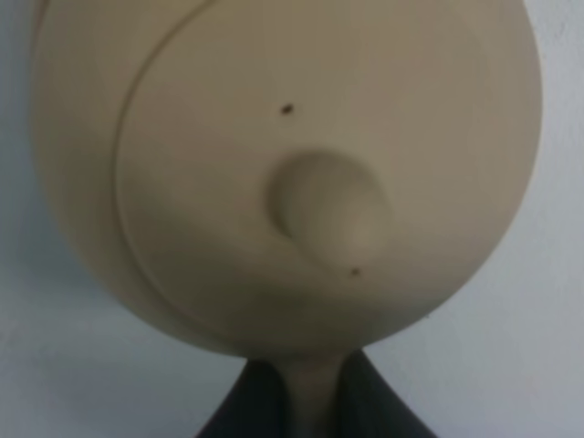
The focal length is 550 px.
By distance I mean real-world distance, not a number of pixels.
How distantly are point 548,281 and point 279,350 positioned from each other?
0.113m

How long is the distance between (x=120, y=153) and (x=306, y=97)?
0.095 feet

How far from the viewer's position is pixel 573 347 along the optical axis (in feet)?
0.630

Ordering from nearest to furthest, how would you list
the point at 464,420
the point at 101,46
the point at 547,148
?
the point at 101,46
the point at 547,148
the point at 464,420

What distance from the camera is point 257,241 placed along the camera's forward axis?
8.9 cm

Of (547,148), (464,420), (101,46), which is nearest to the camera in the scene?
(101,46)

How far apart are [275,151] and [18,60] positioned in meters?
0.076

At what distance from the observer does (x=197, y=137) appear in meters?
0.083

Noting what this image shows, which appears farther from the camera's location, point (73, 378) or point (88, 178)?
point (73, 378)

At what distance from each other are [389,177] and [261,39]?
0.029 meters

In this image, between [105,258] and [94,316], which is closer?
[105,258]

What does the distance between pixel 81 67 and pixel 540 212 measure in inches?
5.21

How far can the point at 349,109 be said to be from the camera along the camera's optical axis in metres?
0.085

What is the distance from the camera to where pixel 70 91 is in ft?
0.270

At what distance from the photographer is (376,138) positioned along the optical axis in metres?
0.087

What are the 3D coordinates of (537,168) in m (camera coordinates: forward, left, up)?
(0.155, -0.068, 0.013)

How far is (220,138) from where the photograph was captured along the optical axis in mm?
83

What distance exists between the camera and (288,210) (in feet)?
0.285

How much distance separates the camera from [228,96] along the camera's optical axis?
0.269ft

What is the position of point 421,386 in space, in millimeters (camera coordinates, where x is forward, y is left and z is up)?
(193, -45, -59)

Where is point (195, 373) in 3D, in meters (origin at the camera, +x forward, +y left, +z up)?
(0.178, 0.030, -0.050)

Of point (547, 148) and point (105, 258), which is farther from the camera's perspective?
point (547, 148)
